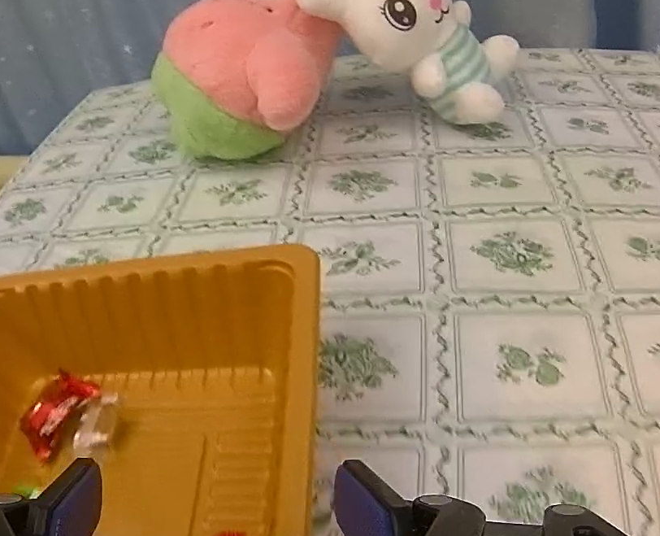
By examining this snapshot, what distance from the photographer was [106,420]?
30.5 cm

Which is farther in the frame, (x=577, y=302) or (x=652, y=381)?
(x=577, y=302)

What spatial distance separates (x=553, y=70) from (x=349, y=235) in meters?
0.350

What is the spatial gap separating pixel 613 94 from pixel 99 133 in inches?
21.04

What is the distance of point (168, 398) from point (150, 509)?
0.233 feet

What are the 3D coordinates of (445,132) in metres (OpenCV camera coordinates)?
(0.102, -0.116, 0.514)

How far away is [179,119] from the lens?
1.586ft

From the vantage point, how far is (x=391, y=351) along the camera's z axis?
0.336 m

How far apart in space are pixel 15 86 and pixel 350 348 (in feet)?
3.511

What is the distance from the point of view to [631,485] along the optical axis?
0.253 meters

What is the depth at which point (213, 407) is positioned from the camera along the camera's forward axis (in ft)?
1.044

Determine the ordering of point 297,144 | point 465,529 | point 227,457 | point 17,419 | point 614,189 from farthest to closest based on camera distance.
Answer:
point 297,144 > point 614,189 > point 17,419 > point 227,457 > point 465,529

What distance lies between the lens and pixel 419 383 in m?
0.318

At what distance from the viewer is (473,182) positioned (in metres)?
0.449

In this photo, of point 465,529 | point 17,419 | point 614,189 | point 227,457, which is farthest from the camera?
point 614,189

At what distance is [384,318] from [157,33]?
0.723m

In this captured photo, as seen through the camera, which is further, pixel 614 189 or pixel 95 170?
pixel 95 170

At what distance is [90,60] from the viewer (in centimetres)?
96.0

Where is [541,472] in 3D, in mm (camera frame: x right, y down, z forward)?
(104, 93, 267)

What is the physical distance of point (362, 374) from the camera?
327mm

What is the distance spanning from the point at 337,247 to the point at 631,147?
27.8 centimetres

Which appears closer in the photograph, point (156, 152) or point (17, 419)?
point (17, 419)

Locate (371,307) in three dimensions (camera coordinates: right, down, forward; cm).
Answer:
(2.5, 2.3, 36.2)
